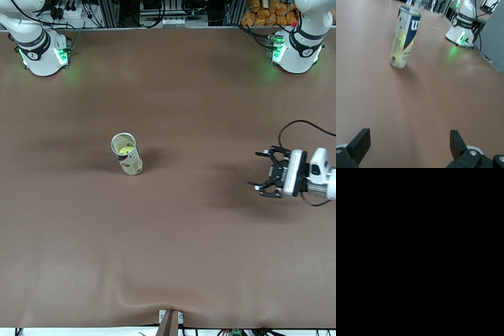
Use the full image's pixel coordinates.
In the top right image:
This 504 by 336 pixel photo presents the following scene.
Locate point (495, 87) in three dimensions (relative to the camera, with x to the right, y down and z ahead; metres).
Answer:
(0.381, 0.015, 0.681)

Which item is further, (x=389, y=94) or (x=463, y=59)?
(x=463, y=59)

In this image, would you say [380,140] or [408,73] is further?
[408,73]

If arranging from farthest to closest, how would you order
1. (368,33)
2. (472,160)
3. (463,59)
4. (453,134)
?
(463,59) → (368,33) → (453,134) → (472,160)

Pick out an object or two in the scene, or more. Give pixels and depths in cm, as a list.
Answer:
- can (405,37): 45.5 cm

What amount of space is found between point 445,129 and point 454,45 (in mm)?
680

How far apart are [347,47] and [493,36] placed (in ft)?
3.079

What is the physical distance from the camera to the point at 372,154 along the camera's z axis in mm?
287

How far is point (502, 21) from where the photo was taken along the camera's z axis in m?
0.911

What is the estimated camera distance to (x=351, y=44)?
56.1 cm

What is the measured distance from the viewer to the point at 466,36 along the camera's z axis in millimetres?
917

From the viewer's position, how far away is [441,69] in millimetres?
643

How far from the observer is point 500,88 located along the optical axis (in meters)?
0.683

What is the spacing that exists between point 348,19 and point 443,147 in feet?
2.524

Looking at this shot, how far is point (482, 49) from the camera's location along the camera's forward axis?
1.049 meters

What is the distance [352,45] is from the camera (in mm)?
556

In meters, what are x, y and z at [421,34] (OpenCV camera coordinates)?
(0.008, -0.316, 0.874)

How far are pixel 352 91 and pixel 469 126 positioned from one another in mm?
376
